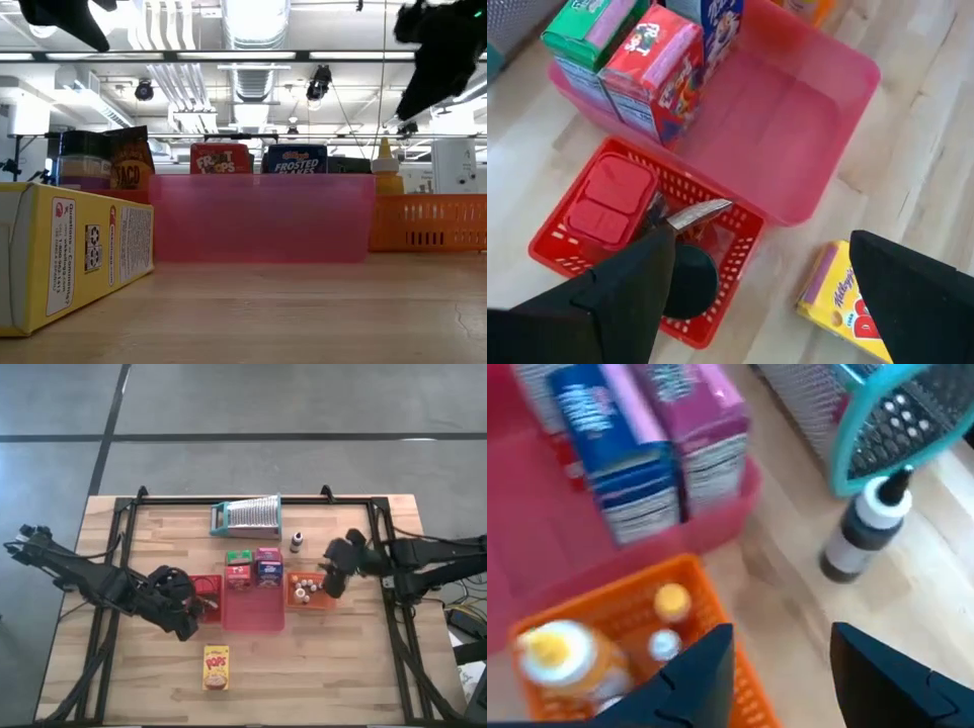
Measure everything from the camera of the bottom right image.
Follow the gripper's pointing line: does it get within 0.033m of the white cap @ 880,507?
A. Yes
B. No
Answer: B.
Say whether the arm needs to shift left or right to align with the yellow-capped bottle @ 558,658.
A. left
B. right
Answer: A.
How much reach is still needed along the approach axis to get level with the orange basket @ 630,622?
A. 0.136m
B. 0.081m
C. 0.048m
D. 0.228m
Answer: A.
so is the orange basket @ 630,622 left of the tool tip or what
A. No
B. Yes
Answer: B.
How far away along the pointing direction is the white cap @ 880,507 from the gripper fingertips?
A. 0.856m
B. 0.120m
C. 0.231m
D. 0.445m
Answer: B.
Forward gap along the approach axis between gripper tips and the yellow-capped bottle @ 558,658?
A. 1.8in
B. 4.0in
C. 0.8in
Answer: A.
